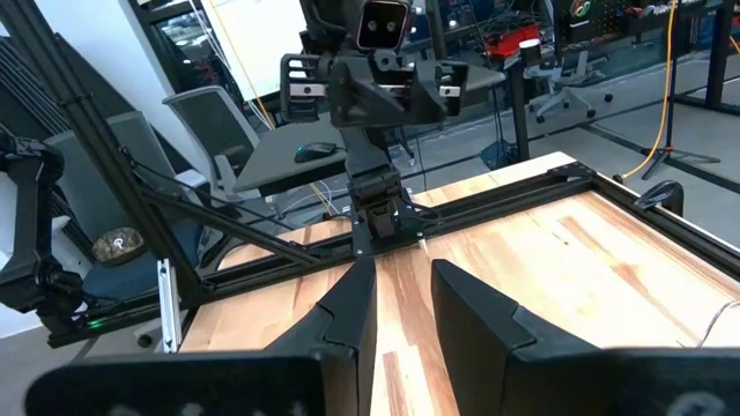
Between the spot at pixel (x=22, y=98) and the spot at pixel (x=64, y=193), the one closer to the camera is the spot at pixel (x=64, y=193).
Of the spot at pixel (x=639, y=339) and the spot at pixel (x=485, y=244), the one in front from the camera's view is the spot at pixel (x=639, y=339).
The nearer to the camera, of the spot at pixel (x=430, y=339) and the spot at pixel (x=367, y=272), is the spot at pixel (x=367, y=272).
